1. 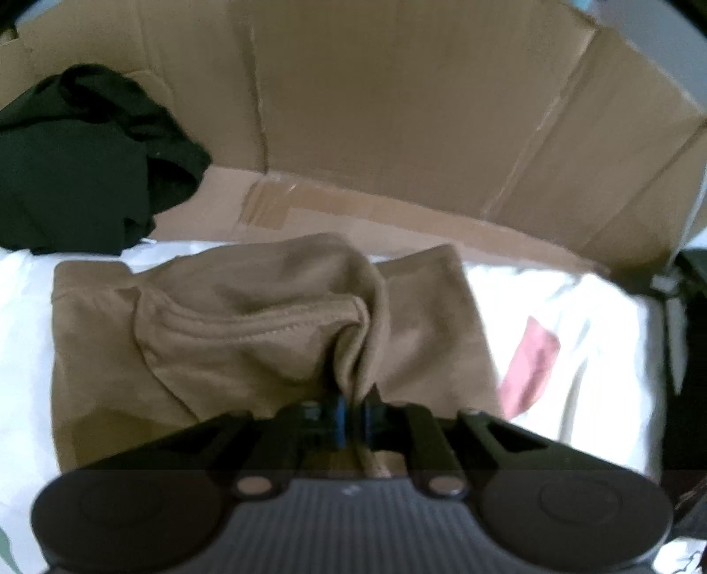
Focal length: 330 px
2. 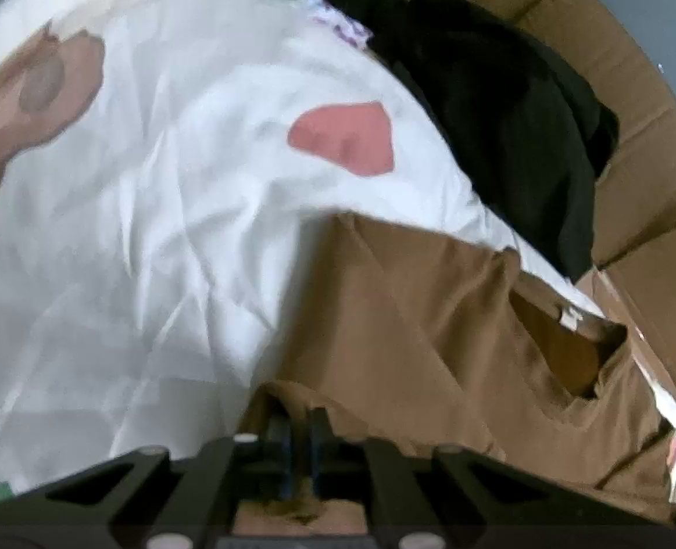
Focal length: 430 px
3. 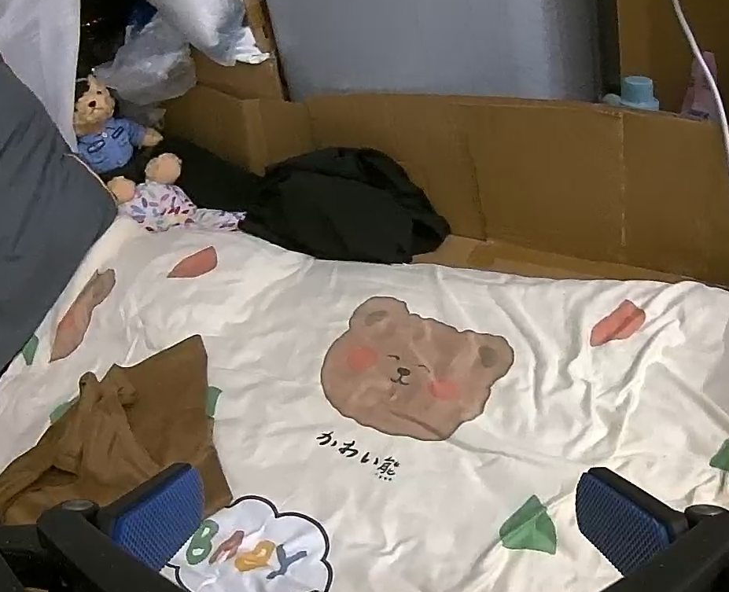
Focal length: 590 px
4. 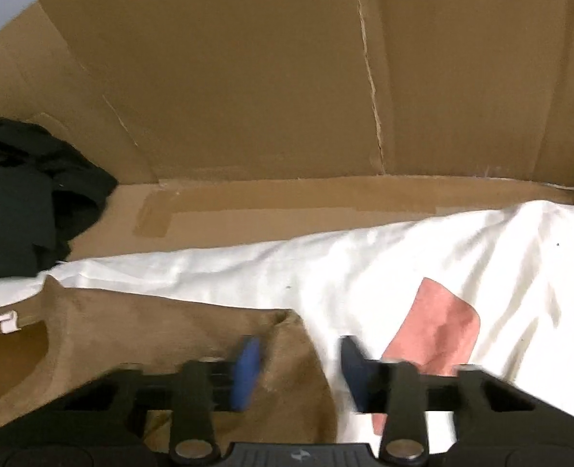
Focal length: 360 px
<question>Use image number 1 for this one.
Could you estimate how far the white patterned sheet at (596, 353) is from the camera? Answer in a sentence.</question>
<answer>Its depth is about 200 millimetres.</answer>
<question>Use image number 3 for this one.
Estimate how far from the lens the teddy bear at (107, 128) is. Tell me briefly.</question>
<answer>Roughly 991 millimetres.</answer>
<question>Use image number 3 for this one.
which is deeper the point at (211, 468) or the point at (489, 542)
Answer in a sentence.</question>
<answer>It would be the point at (211, 468).</answer>
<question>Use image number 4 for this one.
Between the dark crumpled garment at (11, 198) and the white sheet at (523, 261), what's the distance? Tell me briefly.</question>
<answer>Best guess: 422 millimetres.</answer>
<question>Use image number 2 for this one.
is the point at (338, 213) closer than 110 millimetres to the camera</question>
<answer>No.</answer>
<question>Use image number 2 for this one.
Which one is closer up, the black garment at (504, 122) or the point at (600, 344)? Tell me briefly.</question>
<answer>Going with the black garment at (504, 122).</answer>
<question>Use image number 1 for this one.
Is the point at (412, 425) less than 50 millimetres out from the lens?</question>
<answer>No.</answer>
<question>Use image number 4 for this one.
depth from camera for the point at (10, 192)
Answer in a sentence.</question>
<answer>The depth is 279 millimetres.</answer>
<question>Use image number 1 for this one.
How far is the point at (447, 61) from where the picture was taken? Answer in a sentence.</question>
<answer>Its depth is about 154 millimetres.</answer>
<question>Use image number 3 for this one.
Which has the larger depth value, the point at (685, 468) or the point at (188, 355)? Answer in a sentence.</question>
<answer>The point at (188, 355) is deeper.</answer>
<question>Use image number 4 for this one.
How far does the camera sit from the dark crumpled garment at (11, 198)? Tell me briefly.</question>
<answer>Somewhere near 278 millimetres.</answer>
